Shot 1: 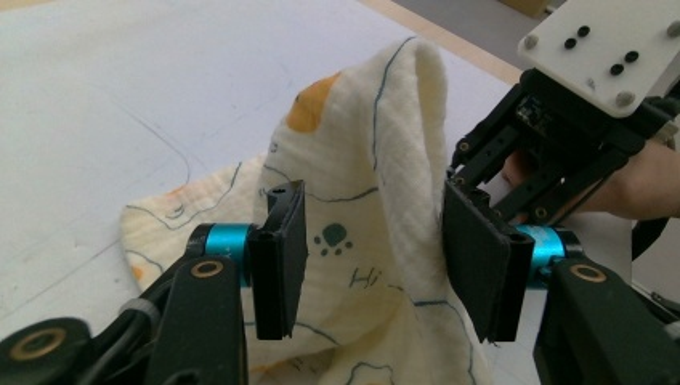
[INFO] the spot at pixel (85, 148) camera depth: 21.2 centimeters
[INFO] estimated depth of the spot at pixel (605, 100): 15.6 centimeters
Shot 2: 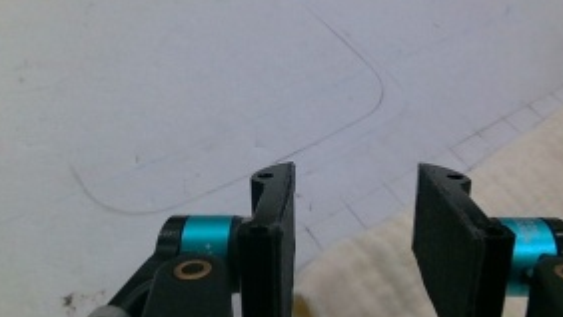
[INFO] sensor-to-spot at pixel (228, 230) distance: 8.1 centimeters
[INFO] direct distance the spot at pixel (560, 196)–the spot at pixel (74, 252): 19.2 centimeters
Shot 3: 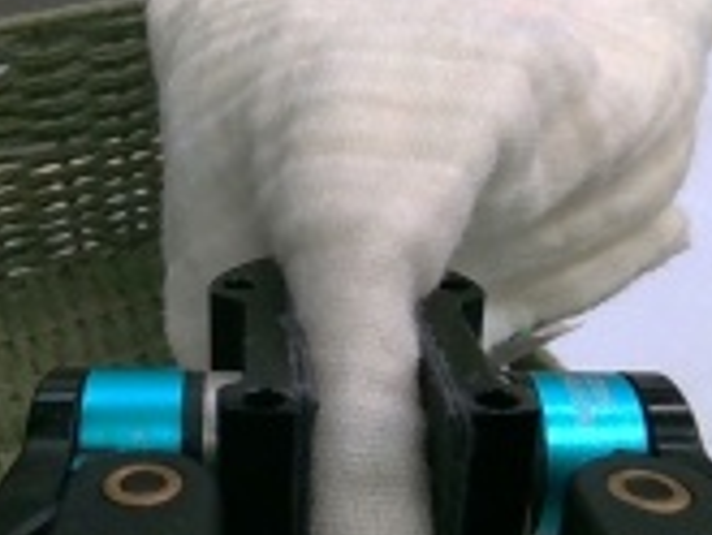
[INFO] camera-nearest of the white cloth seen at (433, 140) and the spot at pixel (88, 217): the white cloth seen at (433, 140)
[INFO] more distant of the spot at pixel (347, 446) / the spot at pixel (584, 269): the spot at pixel (584, 269)
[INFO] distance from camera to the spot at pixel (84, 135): 35.1 centimeters
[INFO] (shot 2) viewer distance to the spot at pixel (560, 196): 17.7 centimeters
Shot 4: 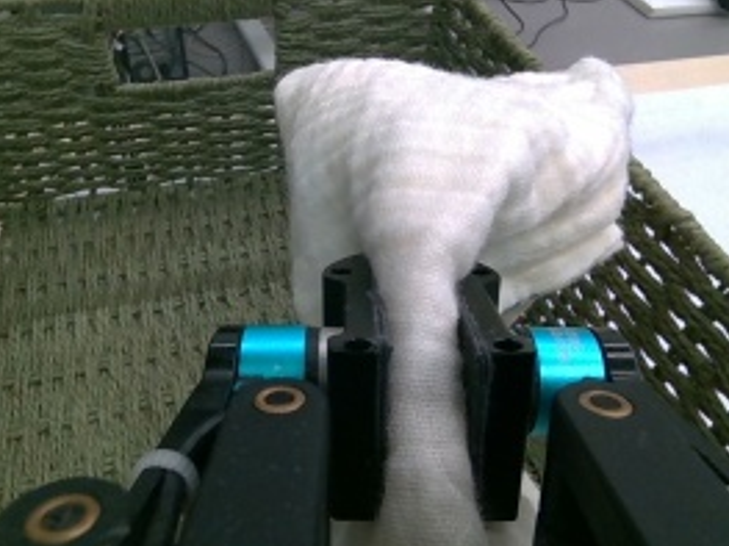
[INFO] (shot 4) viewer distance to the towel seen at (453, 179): 11.2 centimeters
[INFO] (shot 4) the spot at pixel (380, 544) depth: 8.5 centimeters
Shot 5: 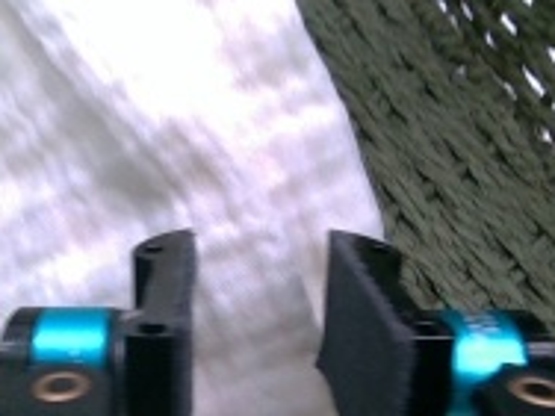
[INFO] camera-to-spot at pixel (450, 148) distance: 15.7 centimeters
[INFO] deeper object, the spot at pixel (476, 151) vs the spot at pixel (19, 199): the spot at pixel (476, 151)
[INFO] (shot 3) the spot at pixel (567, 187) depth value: 14.8 centimeters
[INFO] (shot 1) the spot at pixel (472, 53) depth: 45.9 centimeters
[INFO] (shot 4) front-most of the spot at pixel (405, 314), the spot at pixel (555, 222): the spot at pixel (405, 314)
